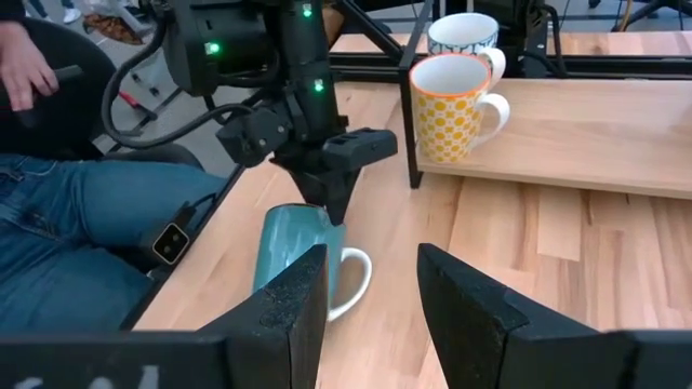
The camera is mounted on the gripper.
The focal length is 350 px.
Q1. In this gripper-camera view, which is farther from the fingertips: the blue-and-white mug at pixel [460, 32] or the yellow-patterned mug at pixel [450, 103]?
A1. The blue-and-white mug

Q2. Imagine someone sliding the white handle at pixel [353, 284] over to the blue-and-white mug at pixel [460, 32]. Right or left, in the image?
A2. Right

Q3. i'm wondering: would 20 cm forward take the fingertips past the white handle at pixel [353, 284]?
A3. No

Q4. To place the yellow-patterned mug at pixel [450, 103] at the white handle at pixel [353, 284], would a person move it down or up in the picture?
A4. Down

